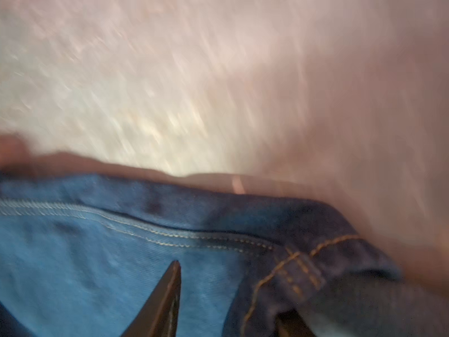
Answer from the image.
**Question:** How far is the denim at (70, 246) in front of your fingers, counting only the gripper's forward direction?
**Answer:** 41 mm

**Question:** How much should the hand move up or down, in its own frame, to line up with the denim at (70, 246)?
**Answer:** 30 mm down

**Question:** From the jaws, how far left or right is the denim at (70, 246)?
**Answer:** 112 mm to the left

